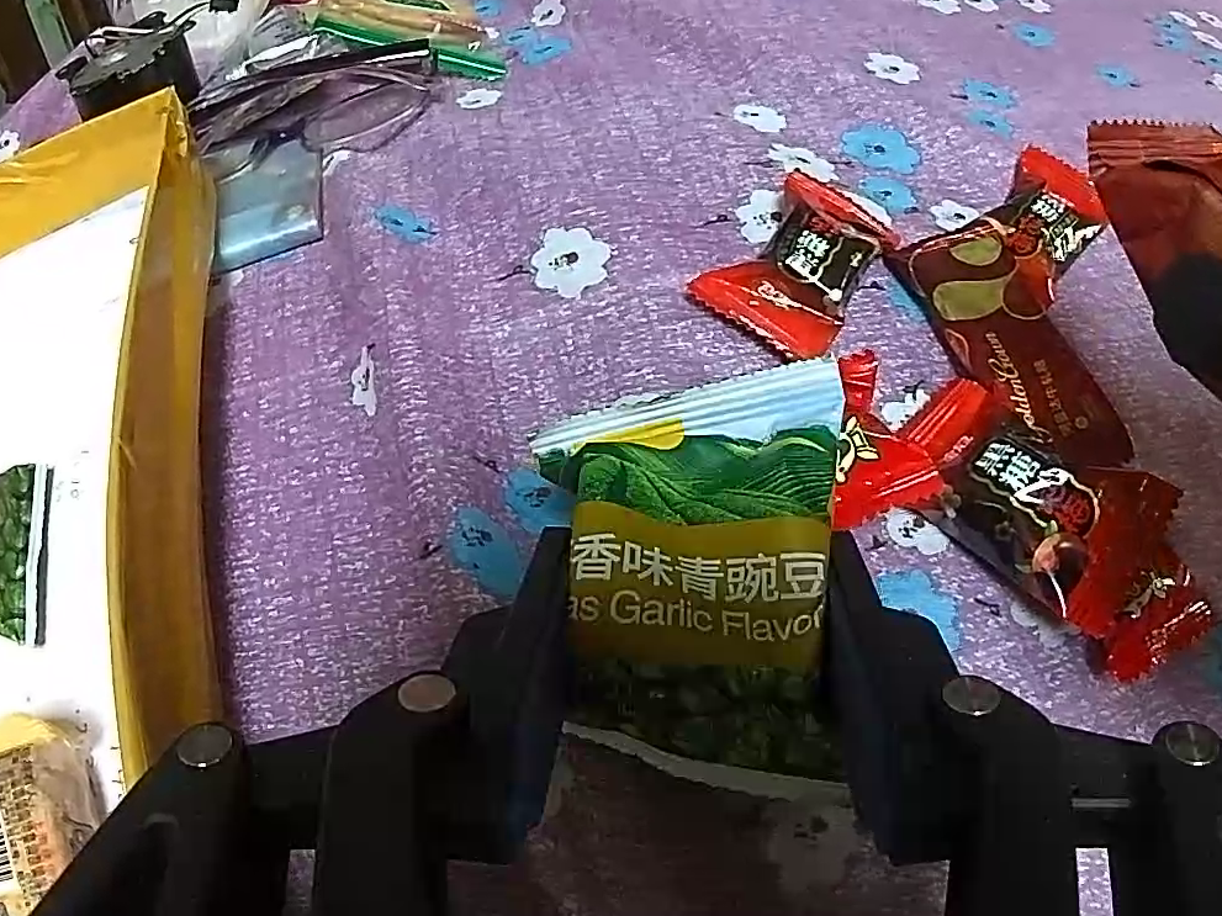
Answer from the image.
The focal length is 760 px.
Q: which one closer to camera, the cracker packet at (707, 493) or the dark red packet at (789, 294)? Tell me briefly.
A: I'd say the cracker packet.
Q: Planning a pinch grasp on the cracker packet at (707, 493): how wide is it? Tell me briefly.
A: It's about 37 mm across.
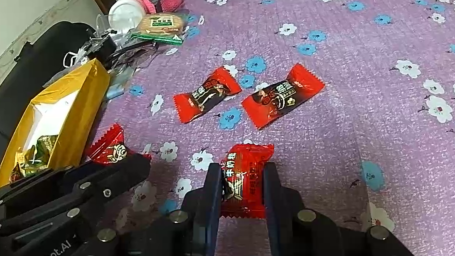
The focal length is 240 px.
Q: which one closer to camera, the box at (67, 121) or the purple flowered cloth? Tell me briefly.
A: I'd say the purple flowered cloth.
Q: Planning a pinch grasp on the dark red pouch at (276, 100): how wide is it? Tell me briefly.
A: It's about 26 mm across.
